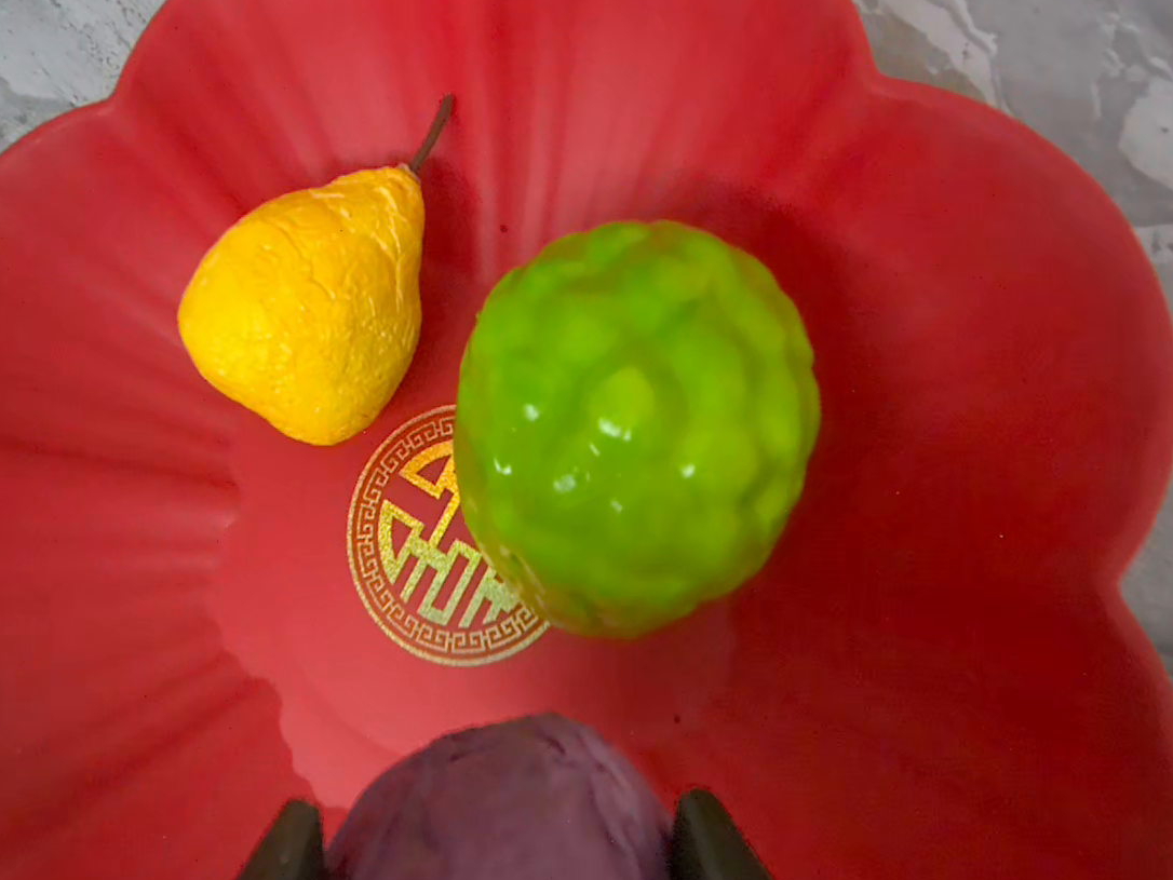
Prompt: Based on this photo, what's the distance between the gold emblem at <437, 600> and the fruit bowl at <163, 613>? (in metres) Leave out the unit.
Response: 0.071

Prompt: What's the bumpy green ball at <638, 411>'s width? (in metres) Leave out the unit.
Response: 0.060

Prompt: Which lies at a shorter distance from the camera: the fruit bowl at <163, 613> or the bumpy green ball at <638, 411>?
Response: bumpy green ball

